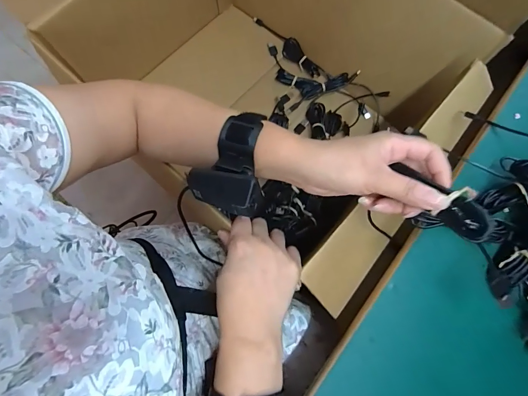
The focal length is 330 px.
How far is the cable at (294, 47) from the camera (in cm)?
67.3
